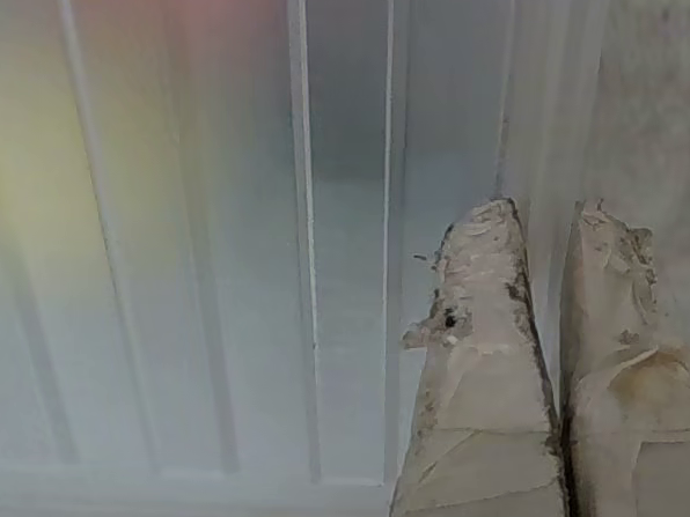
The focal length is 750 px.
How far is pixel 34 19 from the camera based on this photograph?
0.772ft

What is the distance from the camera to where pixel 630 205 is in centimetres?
24.8

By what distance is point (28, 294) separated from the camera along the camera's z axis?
11.38 inches

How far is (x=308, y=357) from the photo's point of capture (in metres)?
0.29

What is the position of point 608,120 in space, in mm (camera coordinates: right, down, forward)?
(85, -45, 233)

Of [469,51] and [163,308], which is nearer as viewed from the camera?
[469,51]

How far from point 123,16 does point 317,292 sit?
10.7 centimetres

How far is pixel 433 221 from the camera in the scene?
252 millimetres

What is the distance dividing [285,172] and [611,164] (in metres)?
0.11

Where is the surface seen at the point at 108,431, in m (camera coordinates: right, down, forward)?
(-0.094, 0.070, 0.322)

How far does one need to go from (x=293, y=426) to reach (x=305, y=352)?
0.125 feet

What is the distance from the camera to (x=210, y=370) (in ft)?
0.98

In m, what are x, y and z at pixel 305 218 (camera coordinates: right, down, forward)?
(-0.013, -0.013, 0.258)

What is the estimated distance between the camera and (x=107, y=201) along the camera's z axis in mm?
266

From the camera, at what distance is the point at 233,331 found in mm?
287

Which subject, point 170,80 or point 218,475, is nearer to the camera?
point 170,80

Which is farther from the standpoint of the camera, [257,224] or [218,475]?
[218,475]

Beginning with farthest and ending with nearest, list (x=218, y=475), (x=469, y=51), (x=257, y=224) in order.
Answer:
(x=218, y=475), (x=257, y=224), (x=469, y=51)

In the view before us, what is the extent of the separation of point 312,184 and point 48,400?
145 mm

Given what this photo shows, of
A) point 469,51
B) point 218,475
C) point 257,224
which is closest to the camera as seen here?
point 469,51

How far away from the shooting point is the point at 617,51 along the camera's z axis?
222 millimetres

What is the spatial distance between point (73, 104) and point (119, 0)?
0.04m
